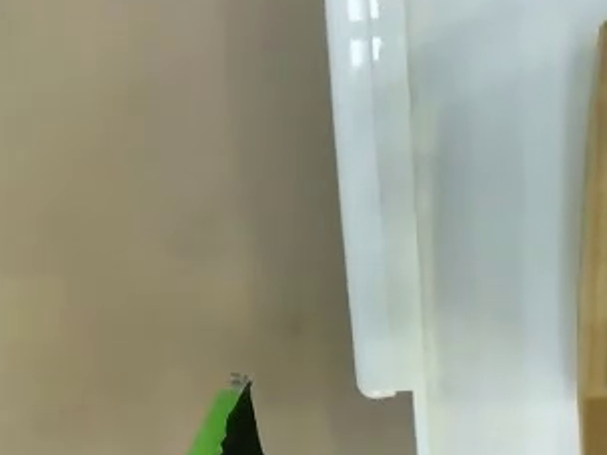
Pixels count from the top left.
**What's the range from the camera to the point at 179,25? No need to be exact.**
8 inches

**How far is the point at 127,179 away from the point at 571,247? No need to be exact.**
5 inches

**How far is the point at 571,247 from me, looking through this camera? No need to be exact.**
8 inches

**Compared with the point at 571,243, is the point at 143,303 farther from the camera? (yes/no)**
Yes

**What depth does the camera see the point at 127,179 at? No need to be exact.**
9 inches

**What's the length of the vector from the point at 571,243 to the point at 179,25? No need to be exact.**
5 inches

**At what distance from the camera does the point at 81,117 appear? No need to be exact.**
8 inches

